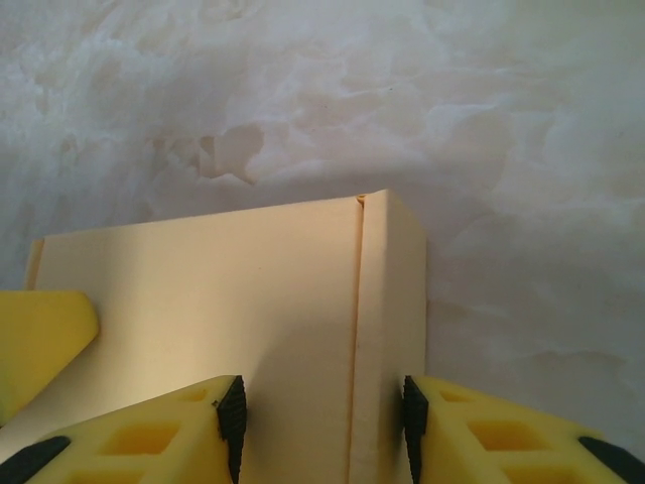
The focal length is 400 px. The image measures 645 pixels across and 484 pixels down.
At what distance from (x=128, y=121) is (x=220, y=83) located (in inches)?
2.77

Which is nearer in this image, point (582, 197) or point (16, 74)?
point (582, 197)

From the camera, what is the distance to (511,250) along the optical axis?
0.368 feet

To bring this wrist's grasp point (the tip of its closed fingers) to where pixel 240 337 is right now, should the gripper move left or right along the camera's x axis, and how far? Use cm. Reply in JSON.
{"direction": "left", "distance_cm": 2.2}

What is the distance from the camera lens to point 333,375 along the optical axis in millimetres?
87

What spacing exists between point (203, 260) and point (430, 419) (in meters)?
0.07

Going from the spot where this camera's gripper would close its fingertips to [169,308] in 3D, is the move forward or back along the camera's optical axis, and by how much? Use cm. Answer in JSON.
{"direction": "forward", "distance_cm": 2.2}

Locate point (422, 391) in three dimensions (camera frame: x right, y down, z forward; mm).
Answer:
(20, 29, 80)

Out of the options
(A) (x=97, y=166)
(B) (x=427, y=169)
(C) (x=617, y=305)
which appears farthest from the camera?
(A) (x=97, y=166)

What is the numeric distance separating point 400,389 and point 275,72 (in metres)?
0.14

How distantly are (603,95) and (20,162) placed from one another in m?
0.35

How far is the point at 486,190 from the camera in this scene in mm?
119

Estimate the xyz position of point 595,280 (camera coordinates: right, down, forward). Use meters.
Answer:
(0.070, 0.009, 0.101)

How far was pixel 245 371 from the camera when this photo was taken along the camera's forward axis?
0.10 meters

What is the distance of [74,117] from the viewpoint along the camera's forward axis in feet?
0.85

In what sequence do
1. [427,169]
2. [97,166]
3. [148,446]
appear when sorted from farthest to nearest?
1. [97,166]
2. [427,169]
3. [148,446]

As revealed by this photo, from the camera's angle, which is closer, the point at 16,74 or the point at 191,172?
the point at 191,172

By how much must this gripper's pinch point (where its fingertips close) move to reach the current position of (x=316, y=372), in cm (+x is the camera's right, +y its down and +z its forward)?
(-0.2, -0.7, -0.4)

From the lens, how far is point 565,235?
0.11 metres

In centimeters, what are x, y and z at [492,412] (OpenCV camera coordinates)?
(3.1, 3.0, 7.1)

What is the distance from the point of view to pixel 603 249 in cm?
10.1

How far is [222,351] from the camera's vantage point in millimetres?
103

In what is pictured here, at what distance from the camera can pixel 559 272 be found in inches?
4.13

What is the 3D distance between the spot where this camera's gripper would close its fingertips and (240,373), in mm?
22

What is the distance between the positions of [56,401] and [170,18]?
20.9 cm

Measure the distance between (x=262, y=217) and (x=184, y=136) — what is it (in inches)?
4.51

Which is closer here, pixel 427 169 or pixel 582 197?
pixel 582 197
